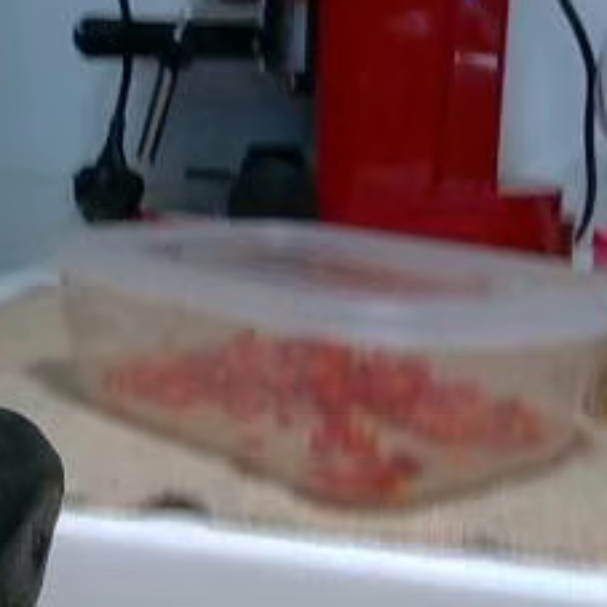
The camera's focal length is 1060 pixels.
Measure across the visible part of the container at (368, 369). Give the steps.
Physical size: about 16.8 cm
Edge pixels: (69, 330), (581, 398)
Apparent size = sqrt((581 - 69)^2 + (398 - 330)^2) = 516 px
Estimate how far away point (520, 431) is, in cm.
32.3
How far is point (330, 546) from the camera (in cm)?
26.7
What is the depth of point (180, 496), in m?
0.288
